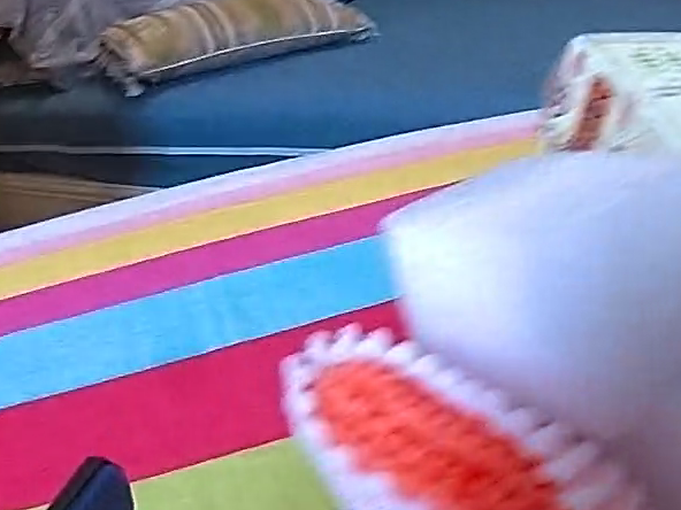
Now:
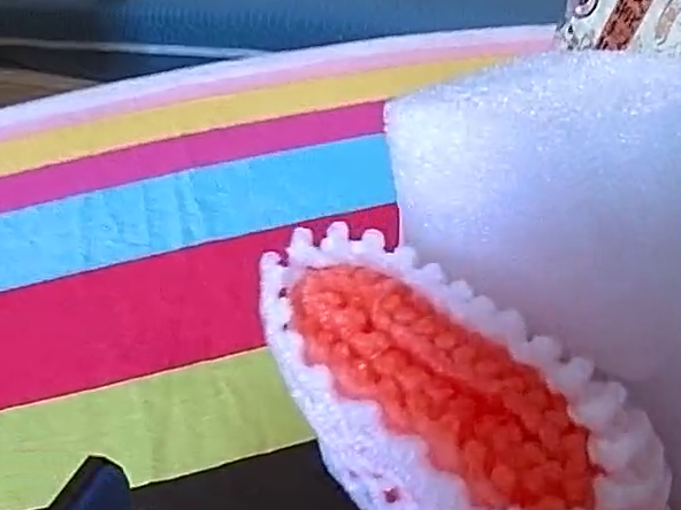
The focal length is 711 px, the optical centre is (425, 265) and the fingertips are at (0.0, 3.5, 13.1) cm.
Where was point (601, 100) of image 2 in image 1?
[566, 202]
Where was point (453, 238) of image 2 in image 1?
[445, 332]
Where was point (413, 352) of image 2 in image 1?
[415, 429]
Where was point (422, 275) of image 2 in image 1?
[420, 365]
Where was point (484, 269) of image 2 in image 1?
[472, 356]
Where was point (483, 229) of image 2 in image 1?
[469, 322]
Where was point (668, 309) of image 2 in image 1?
[634, 378]
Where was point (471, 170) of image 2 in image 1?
[456, 274]
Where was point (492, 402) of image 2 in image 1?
[480, 466]
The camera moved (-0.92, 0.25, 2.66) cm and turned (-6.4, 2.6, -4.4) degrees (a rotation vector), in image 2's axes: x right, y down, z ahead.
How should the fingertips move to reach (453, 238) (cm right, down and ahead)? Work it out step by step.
Same point in image 1: (445, 332)
Lens distortion: small
Without the rotation = (445, 332) rotated by (6.4, -2.6, 4.4) degrees = (411, 253)
Disparity in x = 411 - 453 = -42 px
Pixels from centre = 411 - 425 = -14 px
Depth = (focal length * move right - pixels from centre * move ahead) / disparity = (711 * (-0.92) - (-14) * 2.66) / (-42) = (-654.12 - (-37.24)) / (-42) = -616.88 / (-42) = 14.7 cm
Right of the camera = (x - centre x) * depth / focal length = (453 - 425) * 14.7 / 711 = 0.6 cm
Down from the camera = (y - centre y) * depth / focal length = (238 - 265) * 14.7 / 711 = -0.6 cm
From the fingertips = (right, down, depth) - fingertips = (0.6, -0.6, 14.7) - (0.0, 3.5, 13.1) = (0.6, -4.1, 1.6) cm
Would closing now pinch that exact spot? no
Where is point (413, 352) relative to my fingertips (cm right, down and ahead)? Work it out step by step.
Same point in image 1: (415, 429)
Lens distortion: small
Without the rotation = (415, 429) rotated by (6.4, -2.6, 4.4) degrees = (374, 345)
Disparity in x = 374 - 413 = -39 px
Pixels from centre = 374 - 425 = -51 px
Depth = (focal length * move right - pixels from centre * move ahead) / disparity = (711 * (-0.92) - (-51) * 2.66) / (-39) = (-654.12 - (-135.66)) / (-39) = -518.46 / (-39) = 13.3 cm
Right of the camera = (x - centre x) * depth / focal length = (413 - 425) * 13.3 / 711 = -0.2 cm
Down from the camera = (y - centre y) * depth / focal length = (352 - 265) * 13.3 / 711 = 1.6 cm
From the fingertips = (right, down, depth) - fingertips = (-0.2, 1.6, 13.3) - (0.0, 3.5, 13.1) = (-0.2, -1.9, 0.2) cm
Would closing now pinch that exact spot? maybe
